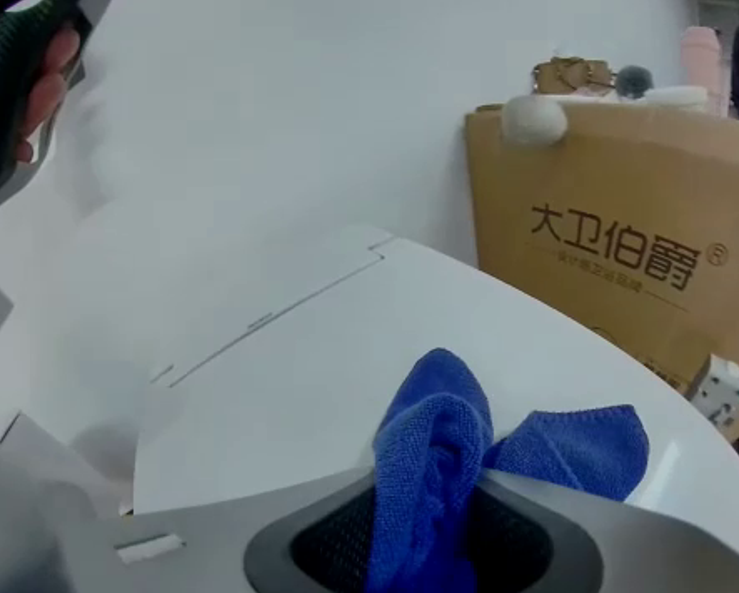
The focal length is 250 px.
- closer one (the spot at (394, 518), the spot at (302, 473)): The spot at (394, 518)
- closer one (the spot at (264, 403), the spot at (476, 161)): The spot at (264, 403)
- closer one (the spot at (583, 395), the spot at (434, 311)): The spot at (583, 395)
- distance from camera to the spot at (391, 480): 7.5 cm
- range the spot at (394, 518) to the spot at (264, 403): 16.3 cm
